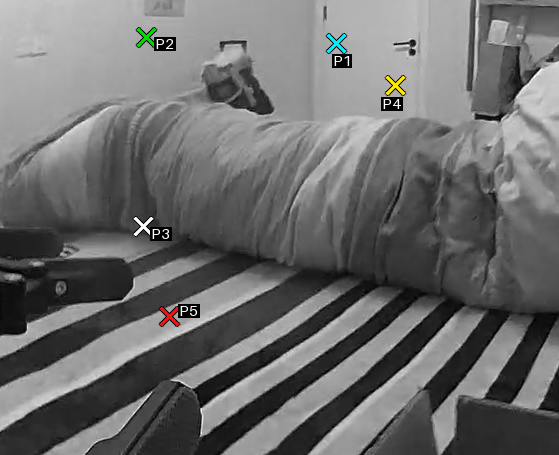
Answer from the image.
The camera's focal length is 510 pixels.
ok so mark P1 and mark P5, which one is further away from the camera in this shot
Farther: mark P1

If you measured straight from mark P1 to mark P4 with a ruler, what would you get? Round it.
About 2 ft, straight-line.

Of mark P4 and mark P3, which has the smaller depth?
I'd say mark P3.

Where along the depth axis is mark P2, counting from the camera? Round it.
Depth: 9 ft.

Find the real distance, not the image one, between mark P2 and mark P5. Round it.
~8 ft

